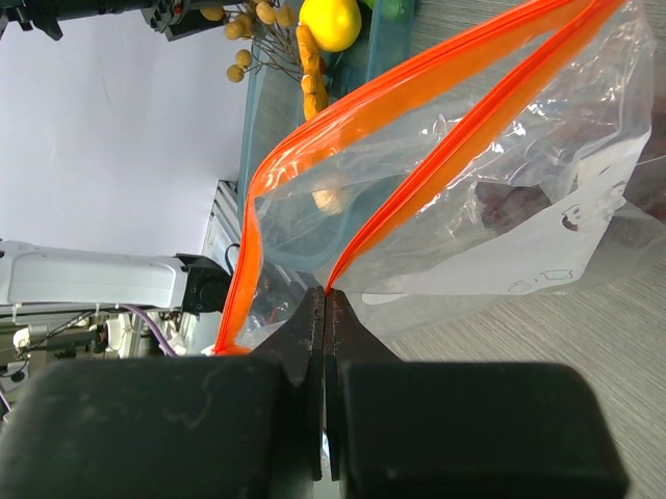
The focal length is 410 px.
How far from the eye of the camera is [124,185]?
72.9cm

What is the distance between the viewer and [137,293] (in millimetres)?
487

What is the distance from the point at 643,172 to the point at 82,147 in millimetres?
741

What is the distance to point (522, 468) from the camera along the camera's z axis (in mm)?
30

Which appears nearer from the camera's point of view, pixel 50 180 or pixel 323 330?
pixel 323 330

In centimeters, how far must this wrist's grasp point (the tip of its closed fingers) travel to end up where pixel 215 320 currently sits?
70.6

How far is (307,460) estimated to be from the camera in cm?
7.0

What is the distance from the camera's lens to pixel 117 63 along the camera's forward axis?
621mm

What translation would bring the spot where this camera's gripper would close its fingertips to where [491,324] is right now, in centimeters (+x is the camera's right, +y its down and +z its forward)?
(13.2, 4.4, 18.4)

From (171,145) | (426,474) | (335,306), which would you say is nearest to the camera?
(426,474)

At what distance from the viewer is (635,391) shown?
0.25 metres

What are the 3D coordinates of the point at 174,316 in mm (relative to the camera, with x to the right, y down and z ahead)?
(-407, 171, 1031)

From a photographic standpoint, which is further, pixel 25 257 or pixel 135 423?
pixel 25 257

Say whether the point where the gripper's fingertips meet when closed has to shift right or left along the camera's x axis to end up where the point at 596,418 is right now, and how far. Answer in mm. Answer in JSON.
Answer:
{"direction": "right", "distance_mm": 24}

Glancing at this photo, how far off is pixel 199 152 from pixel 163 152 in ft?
0.21

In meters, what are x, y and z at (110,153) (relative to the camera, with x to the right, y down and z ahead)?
(-0.381, -0.163, 0.687)

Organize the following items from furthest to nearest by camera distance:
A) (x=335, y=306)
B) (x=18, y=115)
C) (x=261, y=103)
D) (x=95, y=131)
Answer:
(x=95, y=131)
(x=18, y=115)
(x=261, y=103)
(x=335, y=306)

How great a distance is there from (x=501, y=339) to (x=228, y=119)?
2.059ft

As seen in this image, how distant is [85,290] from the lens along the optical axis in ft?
1.48

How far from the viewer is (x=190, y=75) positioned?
681 mm

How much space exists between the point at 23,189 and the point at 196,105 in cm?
30.9

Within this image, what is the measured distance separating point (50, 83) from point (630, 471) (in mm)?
793

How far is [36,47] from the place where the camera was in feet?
1.85

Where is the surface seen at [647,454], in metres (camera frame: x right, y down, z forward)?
(0.192, 0.126, 0.247)

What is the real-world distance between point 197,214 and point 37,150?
287 millimetres

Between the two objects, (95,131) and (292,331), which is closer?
(292,331)

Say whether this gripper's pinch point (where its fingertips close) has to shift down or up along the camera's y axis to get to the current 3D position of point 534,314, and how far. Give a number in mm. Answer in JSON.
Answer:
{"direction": "down", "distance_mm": 31}
